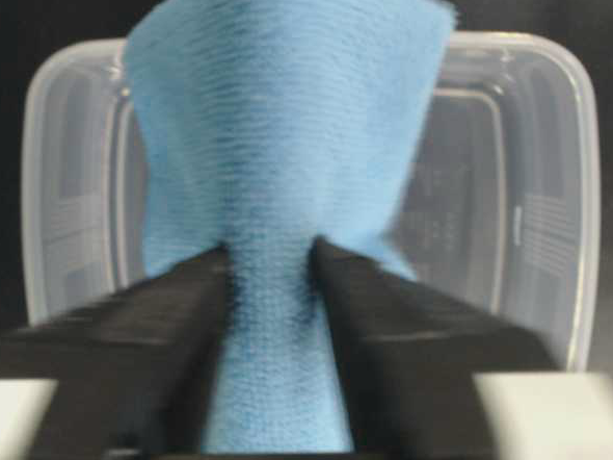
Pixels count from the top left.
camera depth of the container at (508, 187): 29.1 cm.
pixel (50, 228) distance from viewpoint: 27.5 cm.
estimated depth of pixel (10, 36): 28.8 cm.
camera range to pixel (442, 260): 30.4 cm.
estimated depth of pixel (509, 77): 27.6 cm.
pixel (474, 175) camera range: 29.6 cm.
